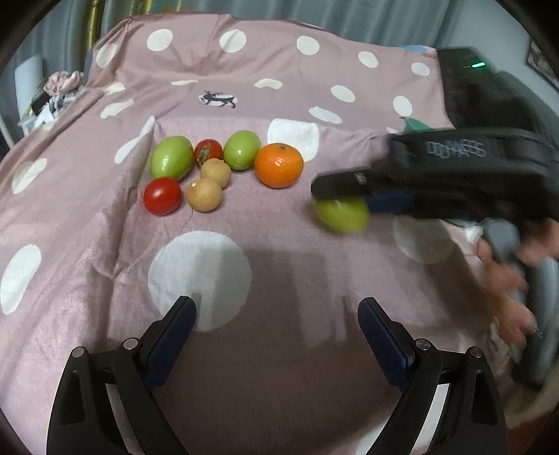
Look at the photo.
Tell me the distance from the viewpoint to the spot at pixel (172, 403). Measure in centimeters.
7.5 cm
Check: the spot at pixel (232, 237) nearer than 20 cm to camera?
yes
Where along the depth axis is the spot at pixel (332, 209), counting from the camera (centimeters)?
13.8 cm
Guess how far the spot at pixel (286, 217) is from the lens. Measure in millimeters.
175 mm
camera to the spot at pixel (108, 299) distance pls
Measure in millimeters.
86 mm
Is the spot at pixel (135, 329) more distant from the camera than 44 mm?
yes
